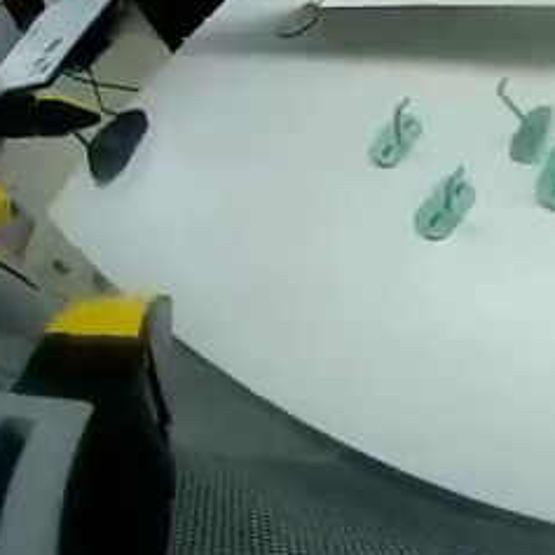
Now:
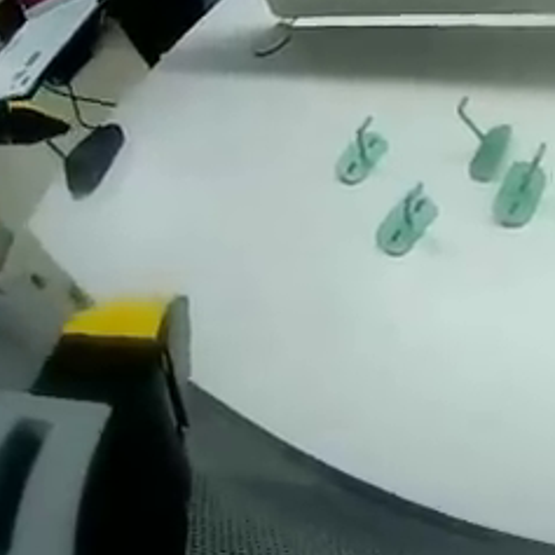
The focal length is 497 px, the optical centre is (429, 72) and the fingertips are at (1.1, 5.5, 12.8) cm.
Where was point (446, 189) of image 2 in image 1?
[484, 171]
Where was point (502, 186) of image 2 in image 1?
[544, 168]
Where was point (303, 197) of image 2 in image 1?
[334, 182]
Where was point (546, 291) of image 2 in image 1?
out of view
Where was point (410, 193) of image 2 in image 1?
[451, 176]
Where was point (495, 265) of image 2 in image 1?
[534, 250]
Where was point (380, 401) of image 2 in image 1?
[414, 387]
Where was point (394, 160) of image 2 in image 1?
[429, 142]
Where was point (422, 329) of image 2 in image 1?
[461, 314]
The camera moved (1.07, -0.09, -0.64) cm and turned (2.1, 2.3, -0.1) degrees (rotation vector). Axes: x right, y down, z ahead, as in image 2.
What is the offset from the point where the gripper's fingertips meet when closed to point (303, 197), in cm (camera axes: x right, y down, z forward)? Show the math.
Match in image 1: (334, 182)
Lens distortion: too large to triangulate
Depth ≈ 36.0 cm
Right of the camera ≈ -9.6 cm
Down from the camera ≈ 9.6 cm
From the fingertips = (right, down, depth) - fingertips = (-9.6, 9.6, 36.0) - (1.1, 5.5, 12.8) = (-10.7, 4.1, 23.2) cm
Between the fingers? no
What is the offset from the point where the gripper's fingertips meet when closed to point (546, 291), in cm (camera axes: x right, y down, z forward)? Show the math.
Match in image 1: out of view, so can't triangulate
Depth ≈ 25.0 cm
Right of the camera ≈ 6.5 cm
Down from the camera ≈ 12.1 cm
From the fingertips = (right, down, depth) - fingertips = (6.5, 12.1, 25.0) - (1.1, 5.5, 12.8) = (5.4, 6.6, 12.2) cm
Between the fingers? no
